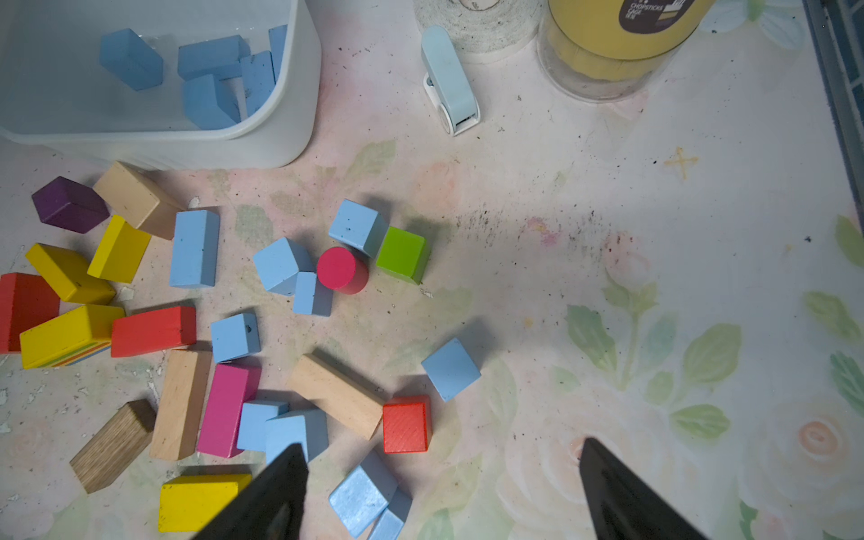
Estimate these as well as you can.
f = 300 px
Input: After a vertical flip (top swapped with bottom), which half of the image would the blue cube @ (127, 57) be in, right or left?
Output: left
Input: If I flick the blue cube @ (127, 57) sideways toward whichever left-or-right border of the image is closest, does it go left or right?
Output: left
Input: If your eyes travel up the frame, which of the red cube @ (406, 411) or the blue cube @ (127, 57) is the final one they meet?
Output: the blue cube
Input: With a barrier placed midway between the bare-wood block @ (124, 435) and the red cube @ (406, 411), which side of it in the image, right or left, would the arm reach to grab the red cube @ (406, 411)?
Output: right
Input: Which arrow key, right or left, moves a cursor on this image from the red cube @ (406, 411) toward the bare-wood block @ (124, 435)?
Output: left
